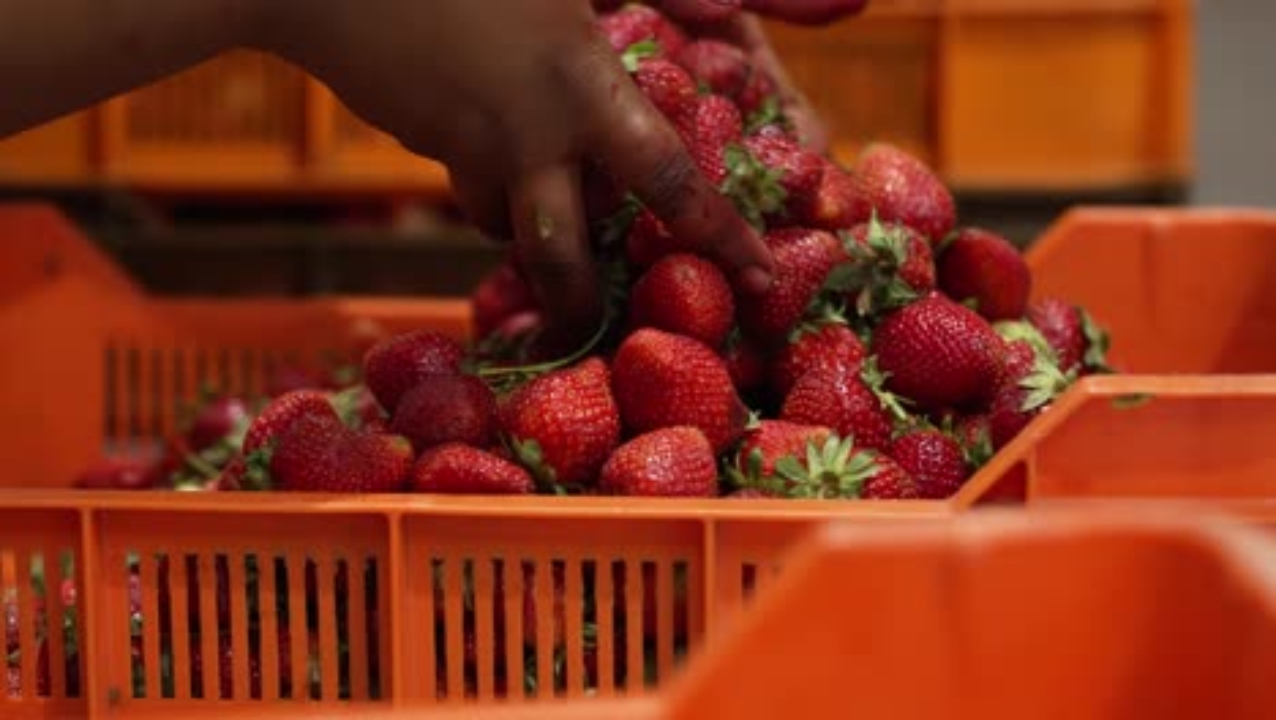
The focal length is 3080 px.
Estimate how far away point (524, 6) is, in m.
0.811
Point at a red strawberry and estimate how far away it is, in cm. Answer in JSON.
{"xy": [339, 459], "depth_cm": 86.5}
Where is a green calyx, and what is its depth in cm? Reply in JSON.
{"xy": [827, 470], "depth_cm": 86.5}
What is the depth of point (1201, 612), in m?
0.647
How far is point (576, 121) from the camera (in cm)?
83.6
